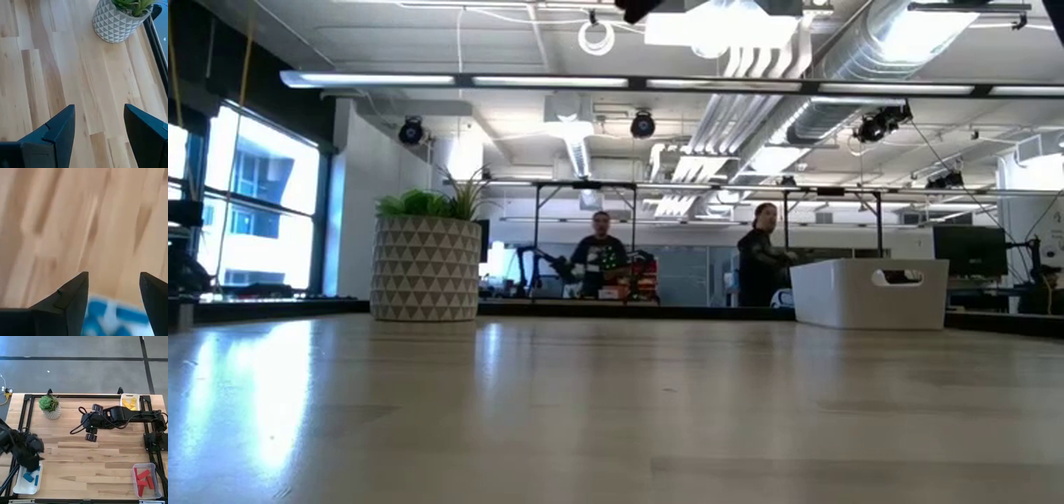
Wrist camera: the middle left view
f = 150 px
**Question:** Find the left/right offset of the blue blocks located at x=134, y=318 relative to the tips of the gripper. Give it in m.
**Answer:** 0.055 metres to the right

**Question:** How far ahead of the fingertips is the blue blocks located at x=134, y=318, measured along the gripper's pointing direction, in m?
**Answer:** Around 0.151 metres

